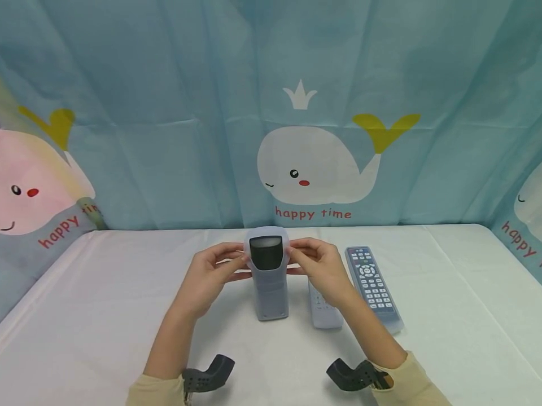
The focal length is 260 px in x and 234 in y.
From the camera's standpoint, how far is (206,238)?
25.48 inches

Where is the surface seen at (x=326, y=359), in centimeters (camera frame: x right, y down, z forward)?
(8.7, 27.4, 40.7)

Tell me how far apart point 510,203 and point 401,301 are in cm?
37.2

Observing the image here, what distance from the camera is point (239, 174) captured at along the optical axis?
0.562 metres

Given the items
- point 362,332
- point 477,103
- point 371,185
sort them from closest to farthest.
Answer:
point 362,332, point 477,103, point 371,185

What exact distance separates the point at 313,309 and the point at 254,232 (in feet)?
0.622

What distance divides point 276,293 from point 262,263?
73 mm

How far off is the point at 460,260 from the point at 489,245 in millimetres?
100

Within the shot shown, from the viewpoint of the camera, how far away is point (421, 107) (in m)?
0.428

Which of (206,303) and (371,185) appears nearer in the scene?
(206,303)

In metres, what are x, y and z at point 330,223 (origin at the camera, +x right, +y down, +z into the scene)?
(0.149, 0.057, 0.647)

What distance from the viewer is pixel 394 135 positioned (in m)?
0.462

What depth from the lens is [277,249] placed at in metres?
0.397

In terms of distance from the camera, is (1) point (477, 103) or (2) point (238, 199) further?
(2) point (238, 199)

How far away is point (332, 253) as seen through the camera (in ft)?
1.247

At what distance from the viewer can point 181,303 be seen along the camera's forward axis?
33.9cm

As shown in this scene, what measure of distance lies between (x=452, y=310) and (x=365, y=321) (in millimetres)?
245

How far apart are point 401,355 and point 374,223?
382mm

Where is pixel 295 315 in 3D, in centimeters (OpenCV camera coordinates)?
(4.4, 22.4, 46.9)

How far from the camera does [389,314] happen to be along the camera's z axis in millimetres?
434

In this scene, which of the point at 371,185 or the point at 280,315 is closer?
the point at 280,315

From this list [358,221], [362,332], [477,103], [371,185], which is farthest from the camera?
[358,221]

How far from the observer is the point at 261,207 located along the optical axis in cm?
63.2
